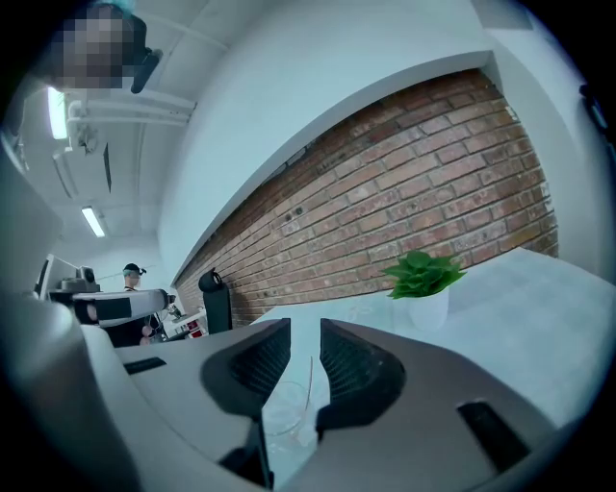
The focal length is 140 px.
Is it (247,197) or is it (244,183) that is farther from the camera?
(247,197)

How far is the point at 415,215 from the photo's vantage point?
1.373ft

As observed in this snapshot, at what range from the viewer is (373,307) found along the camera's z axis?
0.44 meters

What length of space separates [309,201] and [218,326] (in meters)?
1.14

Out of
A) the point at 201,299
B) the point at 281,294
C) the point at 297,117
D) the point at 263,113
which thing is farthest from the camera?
the point at 201,299

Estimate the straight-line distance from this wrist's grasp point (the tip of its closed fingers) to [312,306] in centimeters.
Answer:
60.0

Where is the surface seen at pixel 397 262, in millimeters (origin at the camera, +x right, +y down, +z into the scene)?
(329, 58, 472)

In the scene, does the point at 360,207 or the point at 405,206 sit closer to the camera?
the point at 405,206

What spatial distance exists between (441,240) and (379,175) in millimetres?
310

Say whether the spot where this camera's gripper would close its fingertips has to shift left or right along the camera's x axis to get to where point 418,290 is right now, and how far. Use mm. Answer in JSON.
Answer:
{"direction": "right", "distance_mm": 215}

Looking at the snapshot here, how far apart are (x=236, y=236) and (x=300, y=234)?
54.4cm

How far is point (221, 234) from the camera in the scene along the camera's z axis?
1067mm

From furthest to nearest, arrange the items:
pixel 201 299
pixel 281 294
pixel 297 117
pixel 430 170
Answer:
pixel 201 299 → pixel 281 294 → pixel 297 117 → pixel 430 170

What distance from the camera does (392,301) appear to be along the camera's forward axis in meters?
0.42

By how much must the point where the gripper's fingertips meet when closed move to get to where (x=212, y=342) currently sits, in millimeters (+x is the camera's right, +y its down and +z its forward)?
(-41, -4, -48)

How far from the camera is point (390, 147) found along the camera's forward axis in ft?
1.36

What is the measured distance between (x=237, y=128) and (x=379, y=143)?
71.0 cm

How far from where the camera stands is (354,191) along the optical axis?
0.51 metres

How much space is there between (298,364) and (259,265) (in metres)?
0.65

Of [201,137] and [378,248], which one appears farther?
[201,137]

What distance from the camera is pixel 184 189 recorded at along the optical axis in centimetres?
112.0

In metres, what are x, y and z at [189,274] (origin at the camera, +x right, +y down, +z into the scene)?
(-1.732, 0.410, 1.786)

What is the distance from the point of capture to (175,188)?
1.31m

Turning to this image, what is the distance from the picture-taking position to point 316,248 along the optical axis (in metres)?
0.64

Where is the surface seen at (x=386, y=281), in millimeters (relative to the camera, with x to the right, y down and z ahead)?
(302, 131, 502)

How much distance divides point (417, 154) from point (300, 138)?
42.4 centimetres

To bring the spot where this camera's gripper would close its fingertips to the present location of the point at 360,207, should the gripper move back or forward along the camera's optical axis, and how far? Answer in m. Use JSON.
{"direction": "forward", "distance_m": 0.407}
